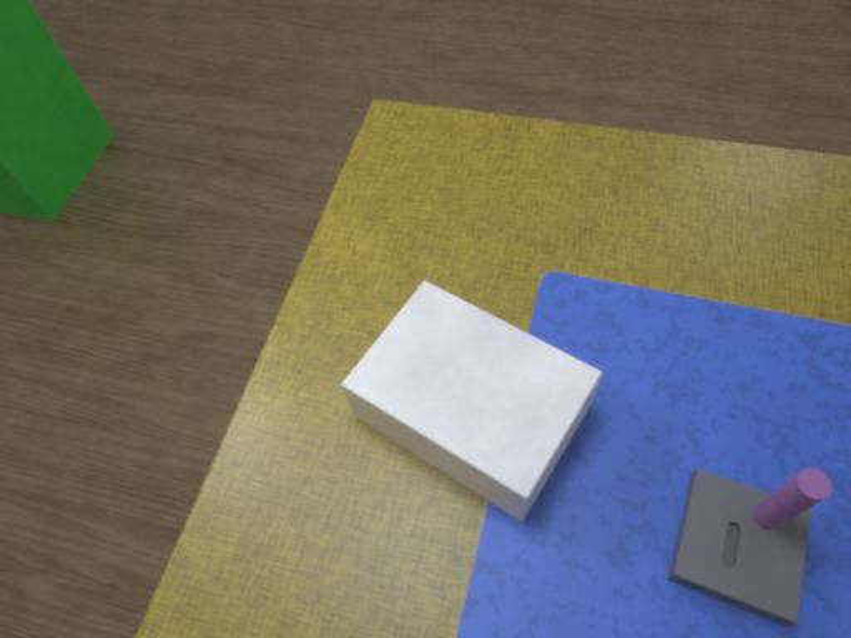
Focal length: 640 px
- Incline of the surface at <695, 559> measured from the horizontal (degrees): 0
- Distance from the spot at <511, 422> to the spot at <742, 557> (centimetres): 14
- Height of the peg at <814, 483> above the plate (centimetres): 6
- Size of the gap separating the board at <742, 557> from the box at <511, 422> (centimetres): 7
